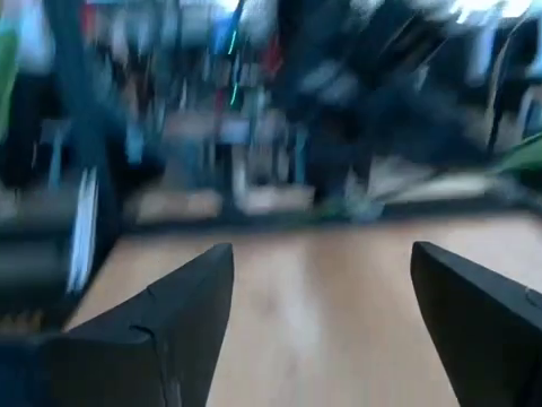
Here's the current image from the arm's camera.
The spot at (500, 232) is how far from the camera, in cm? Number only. 59.1
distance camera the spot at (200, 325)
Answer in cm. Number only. 7.9
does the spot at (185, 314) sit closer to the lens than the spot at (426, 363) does yes
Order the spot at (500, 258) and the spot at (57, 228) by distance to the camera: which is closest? spot at (500, 258)
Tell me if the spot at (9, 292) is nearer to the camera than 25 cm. no
